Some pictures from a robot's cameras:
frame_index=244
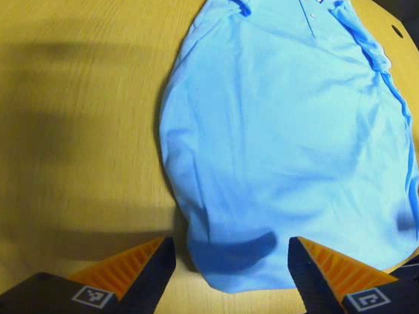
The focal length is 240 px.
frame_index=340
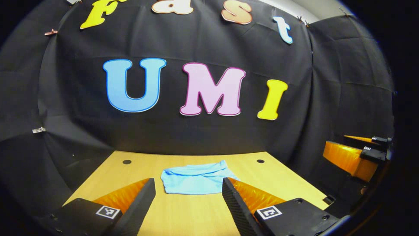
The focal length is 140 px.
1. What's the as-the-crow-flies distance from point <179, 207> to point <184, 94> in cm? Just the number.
58.1
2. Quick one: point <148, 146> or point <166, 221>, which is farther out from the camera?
point <148, 146>
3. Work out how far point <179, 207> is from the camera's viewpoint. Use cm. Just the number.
40.0
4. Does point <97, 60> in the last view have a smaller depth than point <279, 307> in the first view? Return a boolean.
false
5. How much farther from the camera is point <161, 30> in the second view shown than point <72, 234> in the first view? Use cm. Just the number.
42.1
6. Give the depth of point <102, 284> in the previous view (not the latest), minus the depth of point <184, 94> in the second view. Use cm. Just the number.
-59.7
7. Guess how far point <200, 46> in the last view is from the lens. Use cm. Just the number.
63.0
